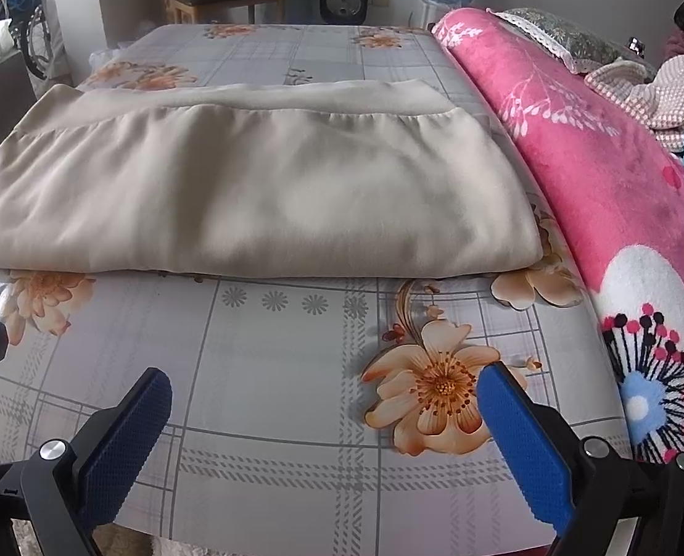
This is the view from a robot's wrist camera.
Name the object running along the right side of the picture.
Pink patterned blanket

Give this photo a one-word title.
Laundry

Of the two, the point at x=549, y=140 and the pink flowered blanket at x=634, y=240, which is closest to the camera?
the pink flowered blanket at x=634, y=240

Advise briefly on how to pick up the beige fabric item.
Pinch a folded edge and lift gently

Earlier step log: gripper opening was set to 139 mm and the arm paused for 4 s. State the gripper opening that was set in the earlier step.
139 mm

